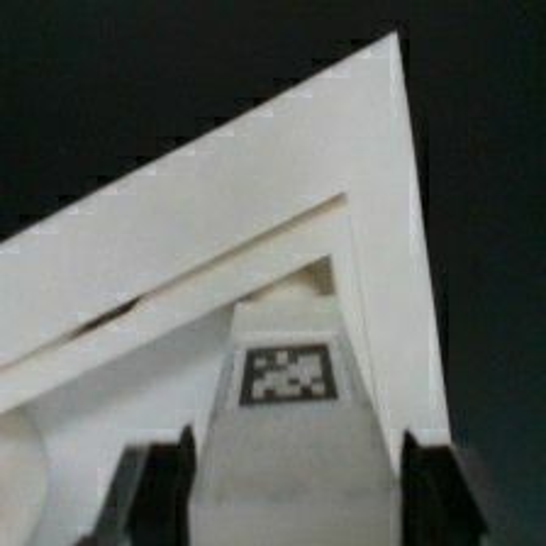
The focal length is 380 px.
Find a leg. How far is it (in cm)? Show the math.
Location: (293, 427)
Edge pixels: (210, 421), (376, 421)
Apparent size = 376 - 210 = 166 px
Real size ~ 2.9 cm
Depth = focal length * real size / apparent size = 380 * 2.9 / 166 = 6.6 cm
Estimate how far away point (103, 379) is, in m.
0.149
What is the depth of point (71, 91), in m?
0.139
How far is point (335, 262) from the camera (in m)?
0.117
